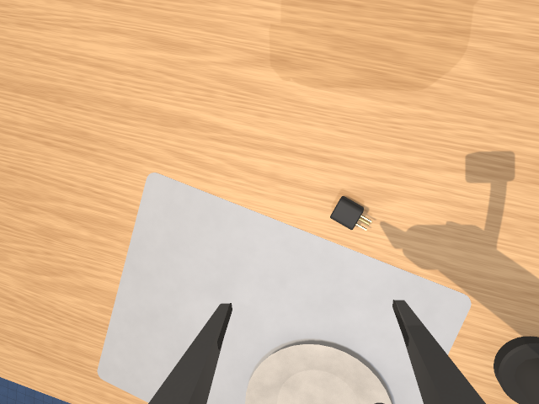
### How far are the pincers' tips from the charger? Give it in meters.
About 0.284 metres.

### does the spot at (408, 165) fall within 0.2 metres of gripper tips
no

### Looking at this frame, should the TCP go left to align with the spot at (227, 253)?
yes

